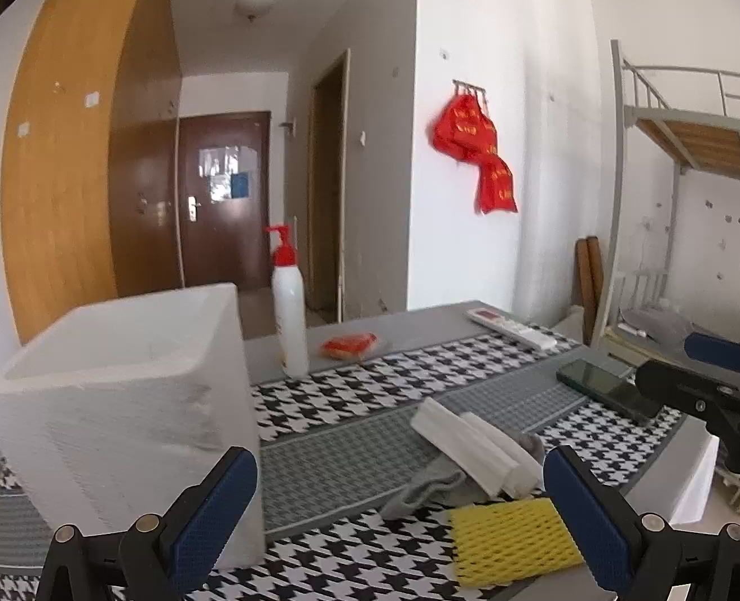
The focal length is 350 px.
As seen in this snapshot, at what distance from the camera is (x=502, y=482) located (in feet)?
0.763

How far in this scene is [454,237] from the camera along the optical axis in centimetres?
161.3

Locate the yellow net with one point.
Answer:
(509, 540)

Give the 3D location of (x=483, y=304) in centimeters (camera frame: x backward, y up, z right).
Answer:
(-76.2, -0.6, 25.8)

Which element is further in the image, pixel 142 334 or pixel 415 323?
pixel 415 323

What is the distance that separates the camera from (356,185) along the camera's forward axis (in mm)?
1958

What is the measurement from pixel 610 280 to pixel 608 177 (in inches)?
50.74

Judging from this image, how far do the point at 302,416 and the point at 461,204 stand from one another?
4.746 ft

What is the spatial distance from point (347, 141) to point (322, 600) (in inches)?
86.96

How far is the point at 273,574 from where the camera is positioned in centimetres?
17.7

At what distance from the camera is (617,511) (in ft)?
0.186

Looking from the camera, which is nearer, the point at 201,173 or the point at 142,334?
the point at 142,334

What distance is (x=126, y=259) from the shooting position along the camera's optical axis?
1.303 m

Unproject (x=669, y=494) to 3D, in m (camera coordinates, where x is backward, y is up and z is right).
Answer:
(-0.199, -0.177, 0.288)

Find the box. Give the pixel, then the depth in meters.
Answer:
(114, 394), 0.128 meters

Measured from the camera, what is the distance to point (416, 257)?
155.7cm

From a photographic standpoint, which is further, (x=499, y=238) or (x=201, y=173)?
(x=201, y=173)

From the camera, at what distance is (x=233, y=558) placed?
0.174 metres

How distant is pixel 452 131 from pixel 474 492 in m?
1.437

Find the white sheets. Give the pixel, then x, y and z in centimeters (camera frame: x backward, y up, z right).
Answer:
[476, 451], at (-26.0, -12.5, 8.8)
